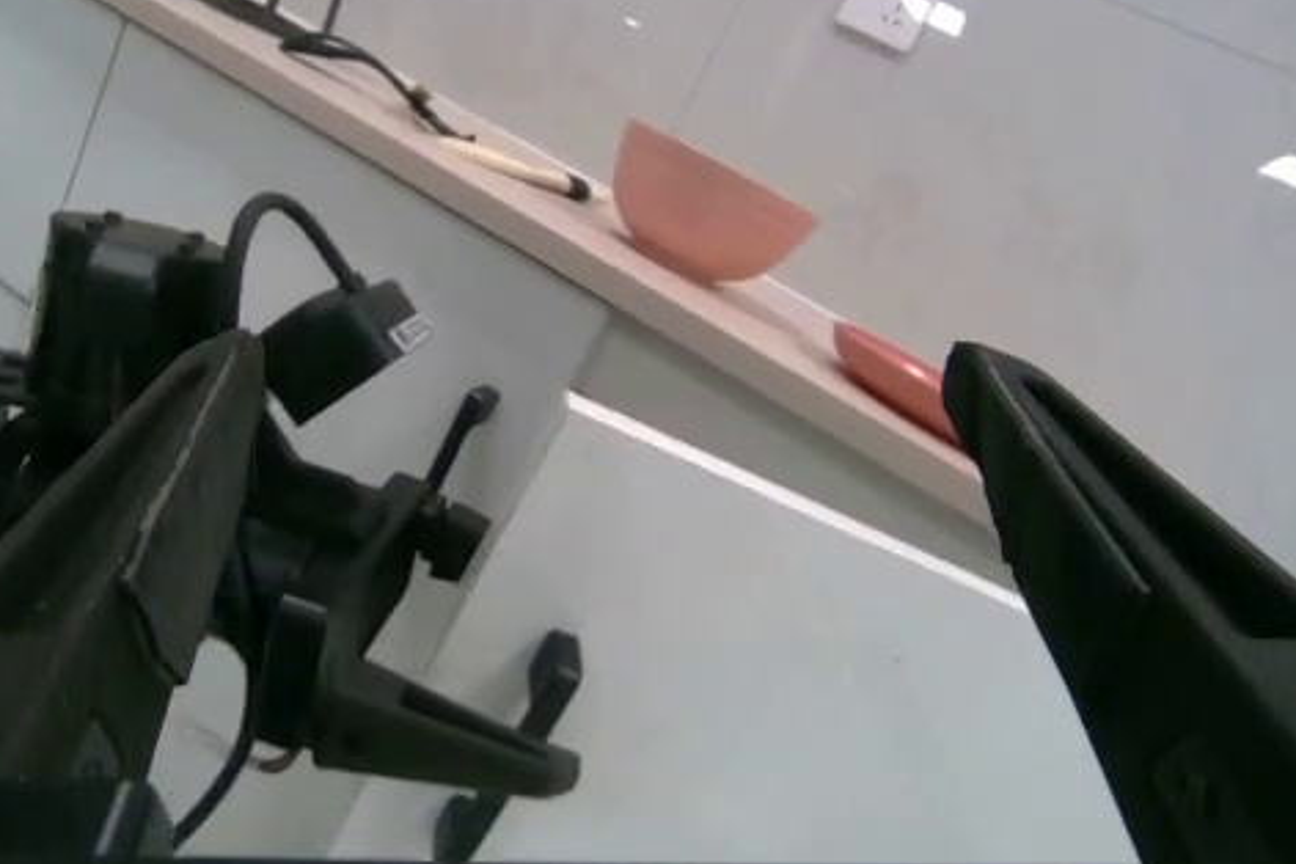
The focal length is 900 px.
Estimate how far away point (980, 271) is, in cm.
94.0
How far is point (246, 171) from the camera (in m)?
0.575
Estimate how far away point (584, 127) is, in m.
1.086
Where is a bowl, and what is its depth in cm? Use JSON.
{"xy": [708, 221], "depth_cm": 56.8}
